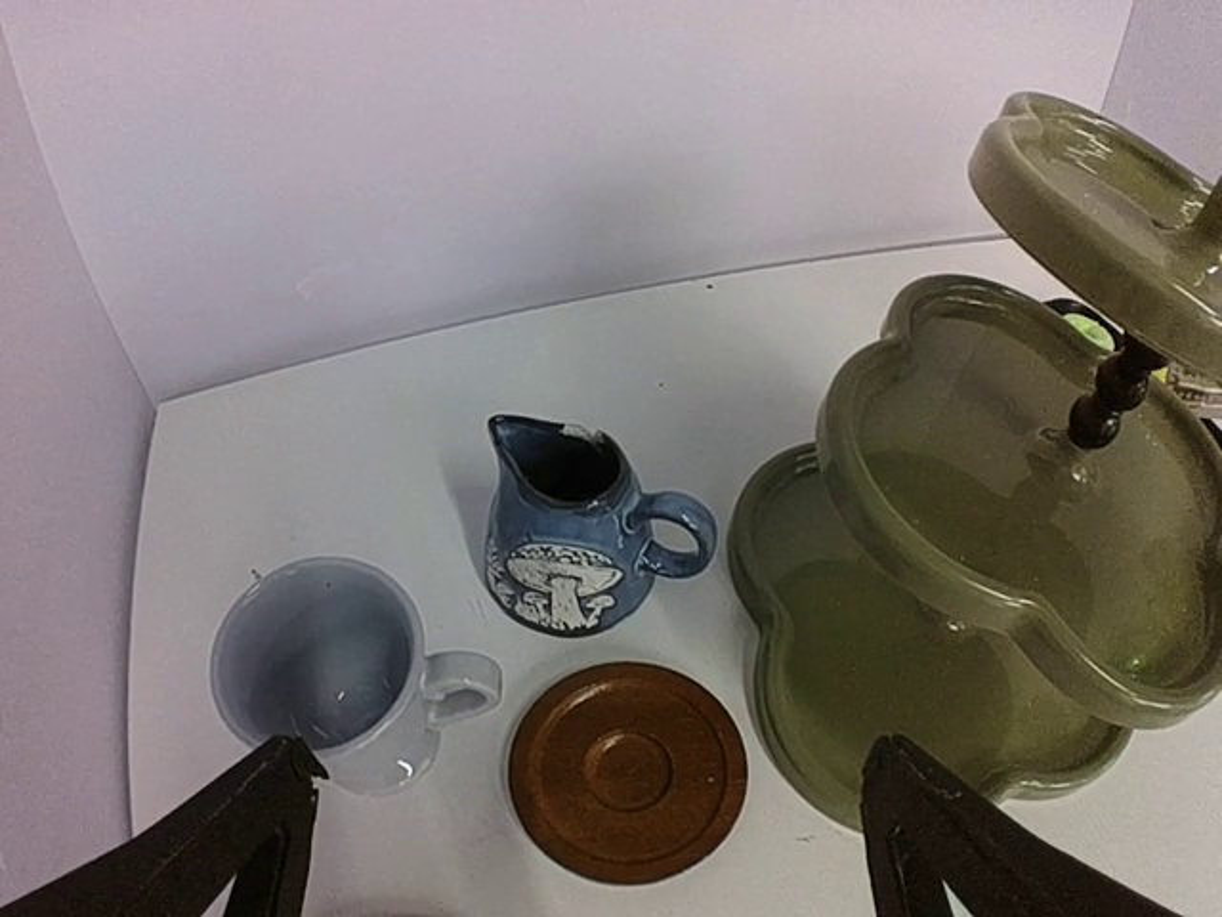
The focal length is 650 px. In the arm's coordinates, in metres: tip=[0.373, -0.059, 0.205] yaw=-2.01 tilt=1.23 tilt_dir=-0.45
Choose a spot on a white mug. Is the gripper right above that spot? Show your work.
White mug: pixel (327, 669)
Spot straight below the gripper: (583, 902)
Error right in the picture ≈ -0.118 m
Error up in the picture ≈ 0.091 m
Picture right, in the arm's axes = (cos(yaw), sin(yaw)) = (cos(-2.01), sin(-2.01)) = (-0.425, -0.905)
Picture up, in the arm's axes = (-sin(yaw), cos(yaw)) = (0.905, -0.425)
Move = error right * picture right + error up * picture up = -0.118 * (-0.425, -0.905) + 0.091 * (0.905, -0.425) = (0.133, 0.068) m
Goal = tip + move = (0.373, -0.059) + (0.133, 0.068) = (0.506, 0.009) m
Length of the move = sqrt(0.133^2 + 0.068^2) = 0.149 m
Lined up (within 0.02 m)? 0.149 >= 0.02, so no
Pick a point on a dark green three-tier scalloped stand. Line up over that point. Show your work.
Dark green three-tier scalloped stand: pixel (955, 575)
Spot straight below the gripper: (583, 902)
Error right in the picture ≈ 0.120 m
Error up in the picture ≈ 0.074 m
Picture right, in the arm's axes = (cos(yaw), sin(yaw)) = (cos(-2.01), sin(-2.01)) = (-0.425, -0.905)
Picture up, in the arm's axes = (-sin(yaw), cos(yaw)) = (0.905, -0.425)
Move = error right * picture right + error up * picture up = 0.120 * (-0.425, -0.905) + 0.074 * (0.905, -0.425) = (0.016, -0.140) m
Goal = tip + move = (0.373, -0.059) + (0.016, -0.140) = (0.389, -0.199) m
Length of the move = sqrt(0.016^2 + (-0.140)^2) = 0.141 m
Lined up before moving (within 0.02 m)? 0.141 >= 0.02, so no
